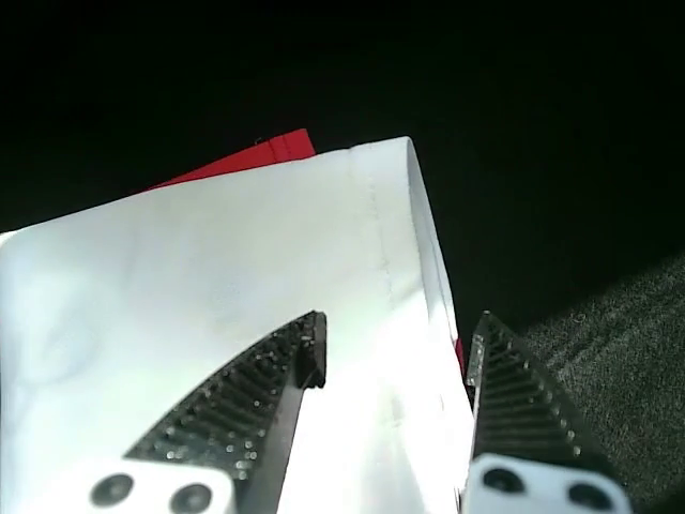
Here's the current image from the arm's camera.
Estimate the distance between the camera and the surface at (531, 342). 8.8 inches
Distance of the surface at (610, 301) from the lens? 8.9 inches
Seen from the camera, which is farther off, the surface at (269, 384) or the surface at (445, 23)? the surface at (445, 23)
